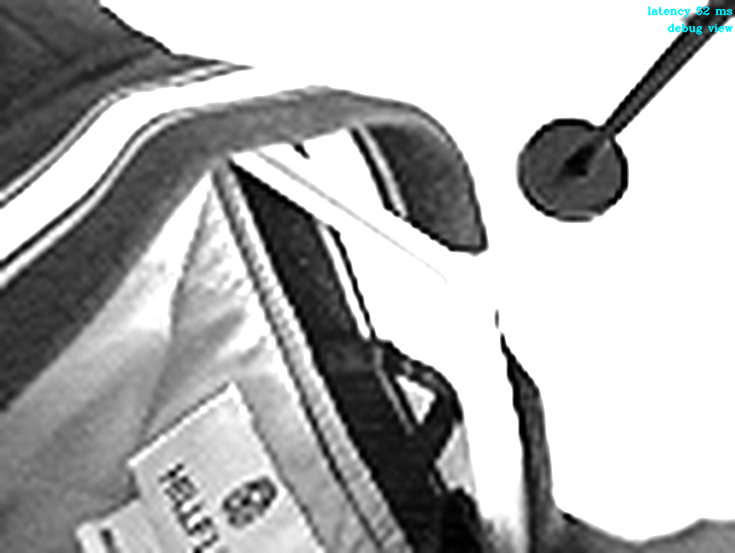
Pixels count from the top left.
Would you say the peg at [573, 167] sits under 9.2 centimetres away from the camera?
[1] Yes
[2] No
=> 2
